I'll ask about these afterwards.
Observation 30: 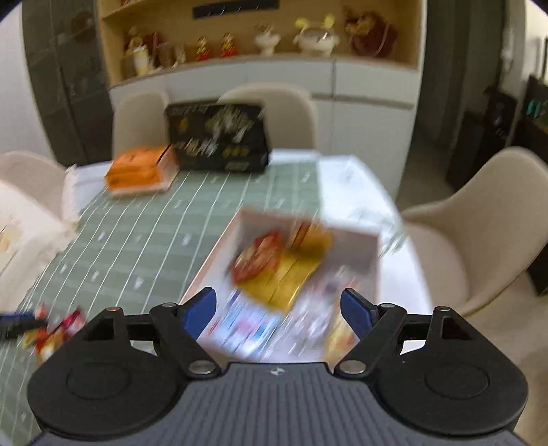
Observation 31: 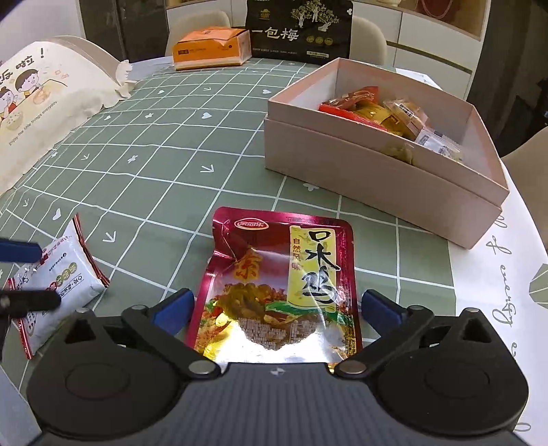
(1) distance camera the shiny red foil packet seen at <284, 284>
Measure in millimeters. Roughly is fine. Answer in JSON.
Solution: {"answer_mm": 126}
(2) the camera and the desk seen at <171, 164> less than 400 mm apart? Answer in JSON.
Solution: {"answer": true}
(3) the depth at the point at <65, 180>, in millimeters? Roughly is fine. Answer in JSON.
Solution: {"answer_mm": 235}
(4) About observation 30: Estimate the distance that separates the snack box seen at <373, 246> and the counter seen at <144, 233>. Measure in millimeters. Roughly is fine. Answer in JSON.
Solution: {"answer_mm": 378}
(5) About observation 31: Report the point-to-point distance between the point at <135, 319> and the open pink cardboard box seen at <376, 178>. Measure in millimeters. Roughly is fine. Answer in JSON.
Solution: {"answer_mm": 175}
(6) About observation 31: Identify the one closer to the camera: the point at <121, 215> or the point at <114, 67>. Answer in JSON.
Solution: {"answer": "point at <121, 215>"}
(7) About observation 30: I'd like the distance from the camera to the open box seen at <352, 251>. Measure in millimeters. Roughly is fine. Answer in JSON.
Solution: {"answer_mm": 330}
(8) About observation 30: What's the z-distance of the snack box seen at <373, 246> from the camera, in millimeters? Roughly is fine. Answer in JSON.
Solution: {"answer_mm": 318}
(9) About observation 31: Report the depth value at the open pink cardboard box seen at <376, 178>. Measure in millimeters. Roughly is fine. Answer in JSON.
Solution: {"answer_mm": 177}
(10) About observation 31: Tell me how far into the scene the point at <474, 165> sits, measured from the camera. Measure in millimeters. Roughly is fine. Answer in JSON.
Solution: {"answer_mm": 196}
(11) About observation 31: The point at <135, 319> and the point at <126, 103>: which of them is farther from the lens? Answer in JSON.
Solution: {"answer": "point at <126, 103>"}
